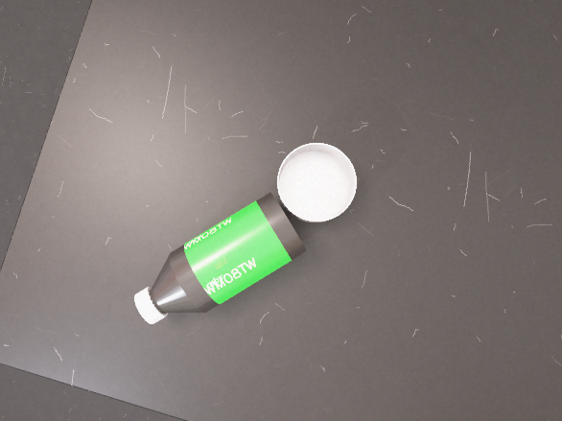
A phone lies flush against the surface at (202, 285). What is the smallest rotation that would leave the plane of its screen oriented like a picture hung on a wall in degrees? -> 73
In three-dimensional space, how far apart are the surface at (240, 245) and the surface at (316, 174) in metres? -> 0.110
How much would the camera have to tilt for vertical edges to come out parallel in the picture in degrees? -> 86
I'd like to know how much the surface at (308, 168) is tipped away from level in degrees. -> 0
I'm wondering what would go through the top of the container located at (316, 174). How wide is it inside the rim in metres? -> 0.068
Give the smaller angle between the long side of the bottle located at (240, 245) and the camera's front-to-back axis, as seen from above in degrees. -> 61
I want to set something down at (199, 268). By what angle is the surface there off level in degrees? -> 8
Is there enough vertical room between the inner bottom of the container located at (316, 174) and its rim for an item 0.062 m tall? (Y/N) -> N
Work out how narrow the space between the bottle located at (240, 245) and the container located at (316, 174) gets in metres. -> 0.005
